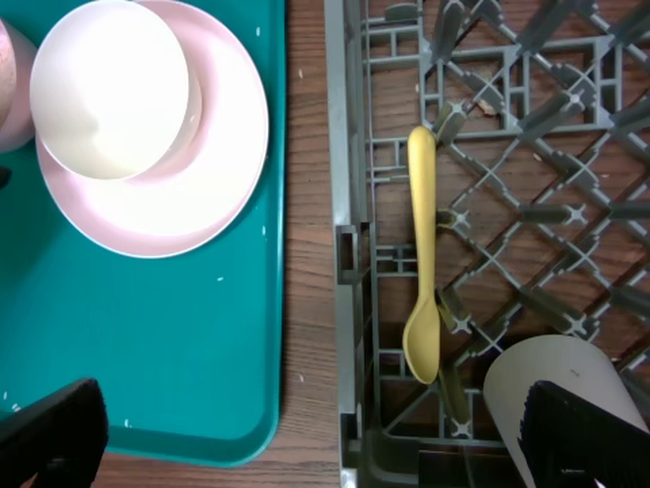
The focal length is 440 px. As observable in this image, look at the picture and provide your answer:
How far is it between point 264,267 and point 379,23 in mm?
185

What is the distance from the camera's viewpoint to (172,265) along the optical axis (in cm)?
34.0

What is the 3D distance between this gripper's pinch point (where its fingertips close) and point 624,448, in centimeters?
5.6

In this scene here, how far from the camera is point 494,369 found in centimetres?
26.7

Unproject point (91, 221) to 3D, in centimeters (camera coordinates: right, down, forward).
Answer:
(-18.2, -1.8, 33.7)

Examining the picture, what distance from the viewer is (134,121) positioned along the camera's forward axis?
0.334 meters

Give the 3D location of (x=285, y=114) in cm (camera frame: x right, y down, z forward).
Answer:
(-2.8, -9.1, 30.8)

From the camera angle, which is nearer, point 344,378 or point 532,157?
point 344,378

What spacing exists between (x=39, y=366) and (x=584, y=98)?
0.458 m

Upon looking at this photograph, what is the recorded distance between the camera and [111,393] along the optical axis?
0.358 metres

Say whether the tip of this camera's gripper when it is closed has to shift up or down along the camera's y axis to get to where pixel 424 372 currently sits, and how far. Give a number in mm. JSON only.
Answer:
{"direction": "down", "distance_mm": 41}

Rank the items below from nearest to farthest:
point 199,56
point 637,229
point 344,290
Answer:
point 344,290 → point 637,229 → point 199,56

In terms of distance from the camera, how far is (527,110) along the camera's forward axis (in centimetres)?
27.6

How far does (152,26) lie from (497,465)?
0.385 metres

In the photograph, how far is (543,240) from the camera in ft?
0.956

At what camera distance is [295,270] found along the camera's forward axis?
324 mm

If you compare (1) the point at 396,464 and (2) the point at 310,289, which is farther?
(2) the point at 310,289

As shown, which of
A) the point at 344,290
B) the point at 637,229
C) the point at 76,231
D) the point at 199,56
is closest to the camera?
the point at 344,290

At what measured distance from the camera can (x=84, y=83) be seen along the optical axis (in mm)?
334

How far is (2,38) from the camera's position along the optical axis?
34.1cm

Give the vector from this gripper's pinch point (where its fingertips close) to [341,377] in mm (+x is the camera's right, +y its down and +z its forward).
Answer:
(11, 32, 125)

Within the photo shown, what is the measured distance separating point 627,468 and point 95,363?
1.253 feet

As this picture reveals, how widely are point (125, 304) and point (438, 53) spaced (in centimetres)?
29.5

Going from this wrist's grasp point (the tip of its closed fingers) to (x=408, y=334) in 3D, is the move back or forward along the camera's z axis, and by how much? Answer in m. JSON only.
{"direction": "forward", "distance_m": 0.159}

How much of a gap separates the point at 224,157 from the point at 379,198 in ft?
0.389

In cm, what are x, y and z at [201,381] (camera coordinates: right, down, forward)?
(-9.8, 10.8, 34.3)
